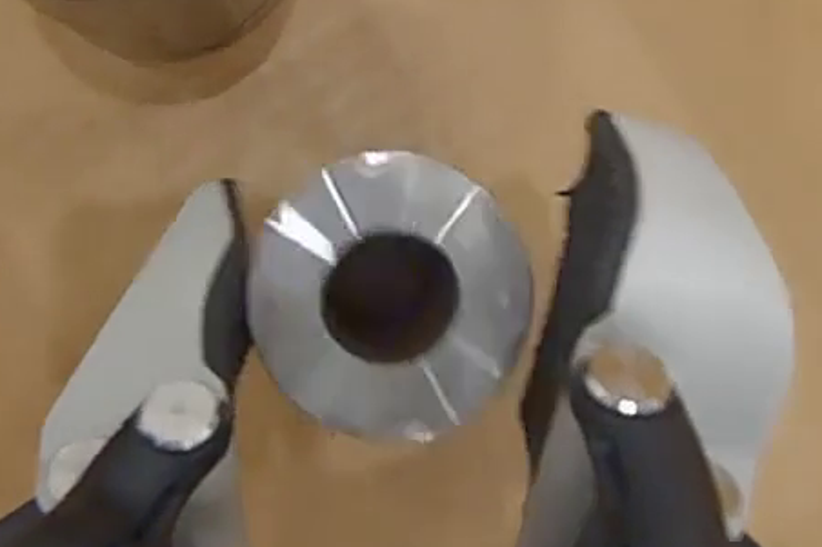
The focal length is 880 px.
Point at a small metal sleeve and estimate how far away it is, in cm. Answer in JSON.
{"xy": [390, 313], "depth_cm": 11.4}
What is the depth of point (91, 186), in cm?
16.0
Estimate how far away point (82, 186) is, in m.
0.160
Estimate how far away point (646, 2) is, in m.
0.158
